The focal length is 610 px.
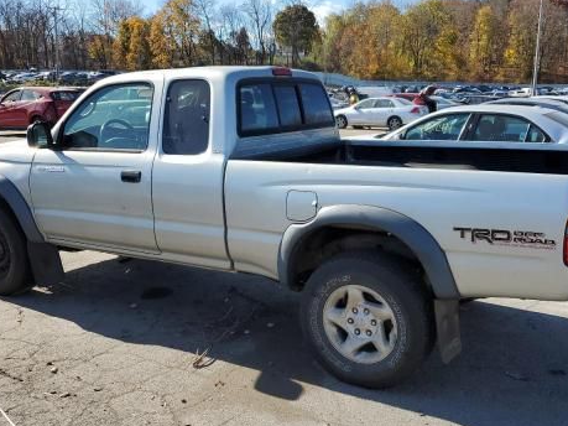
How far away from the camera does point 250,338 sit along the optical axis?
15.1 feet

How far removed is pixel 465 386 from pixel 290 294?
2147 millimetres

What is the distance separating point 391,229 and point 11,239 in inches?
139

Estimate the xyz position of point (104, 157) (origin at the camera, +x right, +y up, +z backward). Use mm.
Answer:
(-1373, 420, -4704)

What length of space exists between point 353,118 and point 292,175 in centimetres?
2373

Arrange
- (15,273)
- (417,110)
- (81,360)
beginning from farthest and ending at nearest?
(417,110) → (15,273) → (81,360)

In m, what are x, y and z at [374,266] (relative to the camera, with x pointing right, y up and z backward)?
(0.53, -0.32, -3.56)

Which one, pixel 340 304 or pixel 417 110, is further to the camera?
pixel 417 110

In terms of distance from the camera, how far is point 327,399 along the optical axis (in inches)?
144

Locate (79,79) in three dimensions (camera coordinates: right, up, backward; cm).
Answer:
(-2345, 1526, -7096)

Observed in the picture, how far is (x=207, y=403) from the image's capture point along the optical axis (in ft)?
12.0

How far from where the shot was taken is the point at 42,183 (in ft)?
16.6

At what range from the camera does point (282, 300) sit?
5406 mm

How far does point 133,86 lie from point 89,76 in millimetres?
74325

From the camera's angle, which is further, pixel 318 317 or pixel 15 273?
pixel 15 273

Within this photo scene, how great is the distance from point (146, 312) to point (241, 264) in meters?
1.40

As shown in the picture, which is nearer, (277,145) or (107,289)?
(277,145)

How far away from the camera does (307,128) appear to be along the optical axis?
5.12 metres

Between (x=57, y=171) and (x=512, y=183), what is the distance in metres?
3.53

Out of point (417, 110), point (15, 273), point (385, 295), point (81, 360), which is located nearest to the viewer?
point (385, 295)

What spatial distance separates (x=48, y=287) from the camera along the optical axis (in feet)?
19.2

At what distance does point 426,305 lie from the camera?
352cm

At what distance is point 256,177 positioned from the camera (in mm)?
3911
